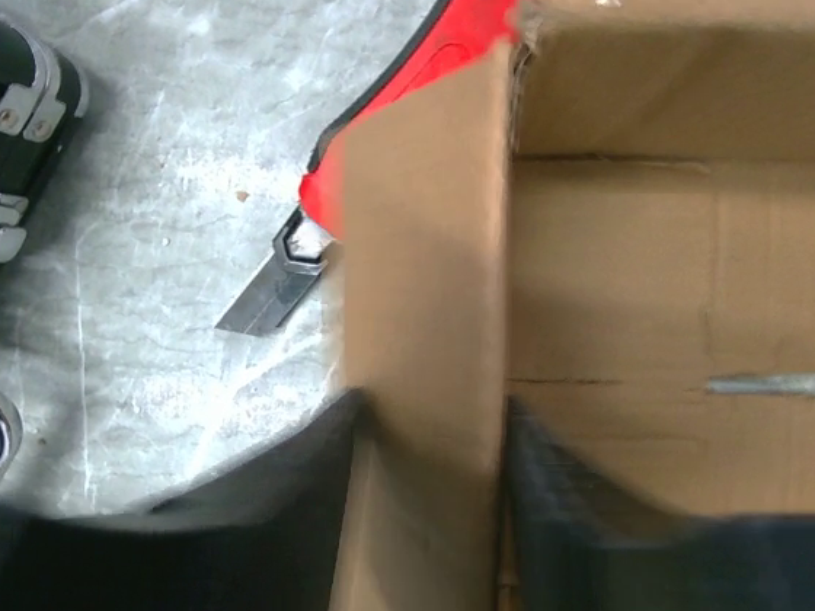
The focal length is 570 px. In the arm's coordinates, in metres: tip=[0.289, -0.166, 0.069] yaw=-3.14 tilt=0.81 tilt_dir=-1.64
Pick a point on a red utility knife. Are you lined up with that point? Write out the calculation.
Red utility knife: at (466, 19)
Spot straight below the gripper: (430, 404)
Offset right in the picture ≈ 0.010 m
Offset up in the picture ≈ 0.114 m
Picture right, in the arm's axes = (cos(yaw), sin(yaw)) = (cos(-3.14), sin(-3.14)) = (-1.000, -0.002)
Picture up, in the arm's axes = (-sin(yaw), cos(yaw)) = (0.002, -1.000)
Move = offset right * picture right + offset up * picture up = 0.010 * (-1.000, -0.002) + 0.114 * (0.002, -1.000) = (-0.010, -0.114) m
Goal = tip + move = (0.289, -0.166) + (-0.010, -0.114) = (0.279, -0.280) m
Length of the move = sqrt((-0.010)^2 + (-0.114)^2) = 0.114 m
Lined up (within 0.02 m)? 0.114 >= 0.02, so no
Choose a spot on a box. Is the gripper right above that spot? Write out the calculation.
Box: at (648, 202)
Spot straight below the gripper: (430, 404)
Offset right in the picture ≈ 0.075 m
Offset up in the picture ≈ 0.061 m
Picture right, in the arm's axes = (cos(yaw), sin(yaw)) = (cos(-3.14), sin(-3.14)) = (-1.000, -0.002)
Picture up, in the arm's axes = (-sin(yaw), cos(yaw)) = (0.002, -1.000)
Move = offset right * picture right + offset up * picture up = 0.075 * (-1.000, -0.002) + 0.061 * (0.002, -1.000) = (-0.075, -0.061) m
Goal = tip + move = (0.289, -0.166) + (-0.075, -0.061) = (0.214, -0.227) m
Length of the move = sqrt((-0.075)^2 + (-0.061)^2) = 0.097 m
Lined up (within 0.02 m)? 0.097 >= 0.02, so no
